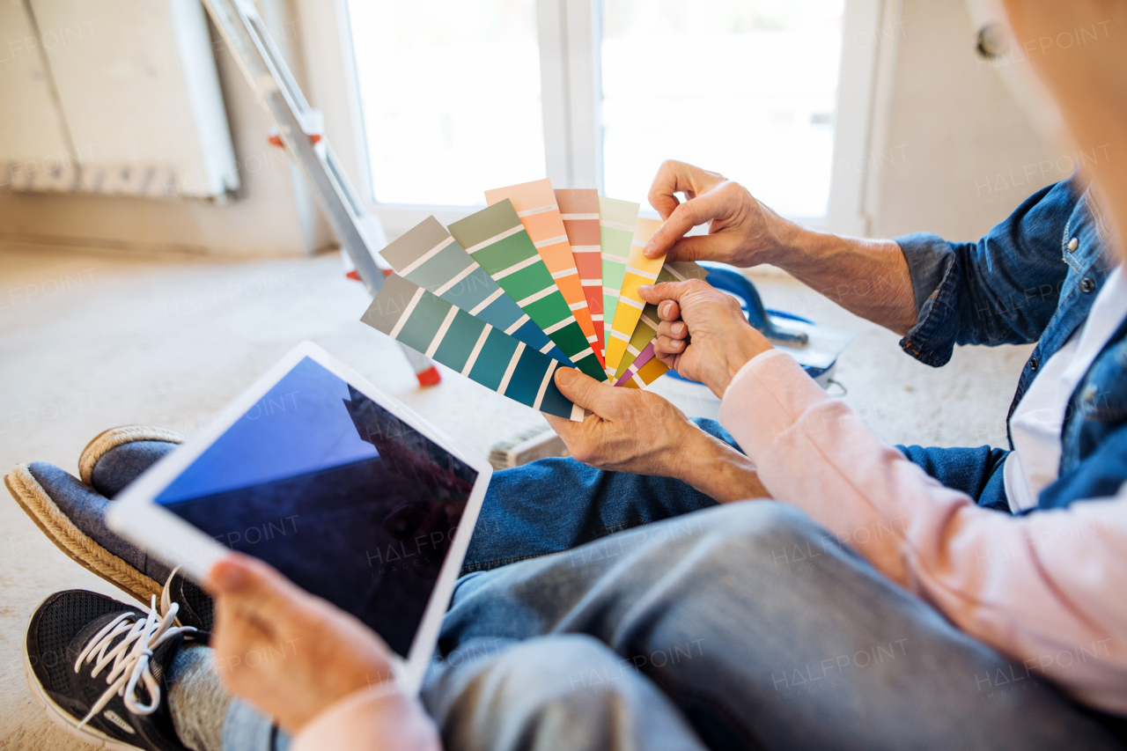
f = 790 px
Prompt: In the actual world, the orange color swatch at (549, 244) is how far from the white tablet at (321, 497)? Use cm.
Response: 26.0

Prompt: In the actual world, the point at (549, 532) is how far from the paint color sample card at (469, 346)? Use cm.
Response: 14.4

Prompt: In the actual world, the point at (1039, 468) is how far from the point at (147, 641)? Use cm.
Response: 61.0

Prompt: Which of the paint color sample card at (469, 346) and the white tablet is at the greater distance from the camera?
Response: paint color sample card

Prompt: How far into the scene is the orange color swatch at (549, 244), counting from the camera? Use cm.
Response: 59.7

